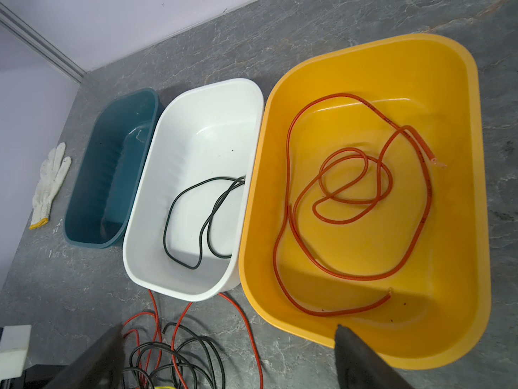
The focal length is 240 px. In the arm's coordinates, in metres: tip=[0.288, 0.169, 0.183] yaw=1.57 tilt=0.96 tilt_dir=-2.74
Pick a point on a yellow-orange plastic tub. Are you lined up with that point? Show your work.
Yellow-orange plastic tub: pixel (414, 74)
Going straight down, the gripper lands at: (293, 324)
Offset right in the image: about 0.126 m
Offset up in the image: about 0.198 m
Image right, in the arm's axes = (cos(yaw), sin(yaw)) = (cos(1.57), sin(1.57)) = (0.001, 1.000)
Image up, in the arm's axes = (-sin(yaw), cos(yaw)) = (-1.000, 0.001)
Move = offset right * image right + offset up * image up = 0.126 * (0.001, 1.000) + 0.198 * (-1.000, 0.001) = (-0.198, 0.126) m
New position = tip + move = (0.288, 0.169) + (-0.198, 0.126) = (0.090, 0.295) m
Distance to move = sqrt((-0.198)^2 + 0.126^2) = 0.235 m
Lined up (within 0.02 m)? 0.235 >= 0.02, so no
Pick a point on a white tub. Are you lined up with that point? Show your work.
White tub: pixel (204, 142)
Going straight down, the gripper lands at: (293, 324)
Offset right in the image: about -0.129 m
Offset up in the image: about 0.235 m
Image right, in the arm's axes = (cos(yaw), sin(yaw)) = (cos(1.57), sin(1.57)) = (0.001, 1.000)
Image up, in the arm's axes = (-sin(yaw), cos(yaw)) = (-1.000, 0.001)
Move = offset right * image right + offset up * image up = -0.129 * (0.001, 1.000) + 0.235 * (-1.000, 0.001) = (-0.235, -0.129) m
New position = tip + move = (0.288, 0.169) + (-0.235, -0.129) = (0.053, 0.040) m
Distance to move = sqrt((-0.235)^2 + (-0.129)^2) = 0.268 m
Lined up (within 0.02 m)? 0.268 >= 0.02, so no
